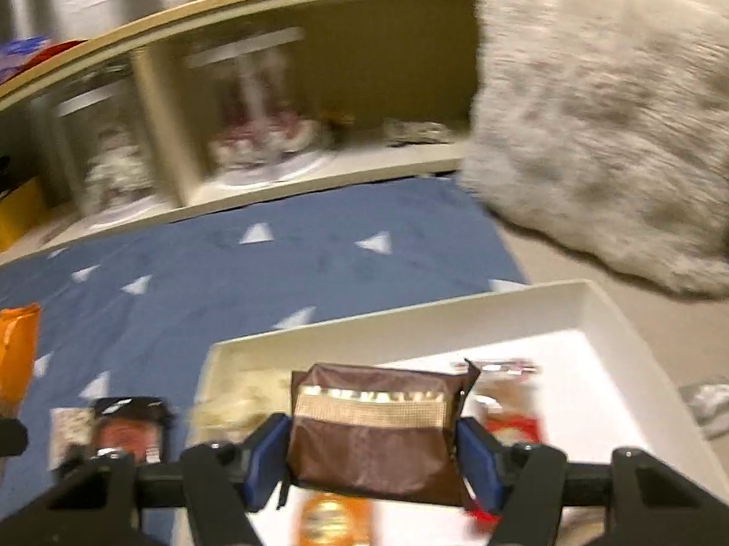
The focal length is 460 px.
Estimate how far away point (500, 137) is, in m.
0.48
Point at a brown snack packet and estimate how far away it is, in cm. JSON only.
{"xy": [376, 432], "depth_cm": 13.0}
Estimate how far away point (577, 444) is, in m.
0.30
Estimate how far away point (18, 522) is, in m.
0.05
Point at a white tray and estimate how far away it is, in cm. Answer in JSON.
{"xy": [591, 303], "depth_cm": 36.1}
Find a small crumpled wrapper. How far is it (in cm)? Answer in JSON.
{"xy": [714, 401], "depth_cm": 30.4}
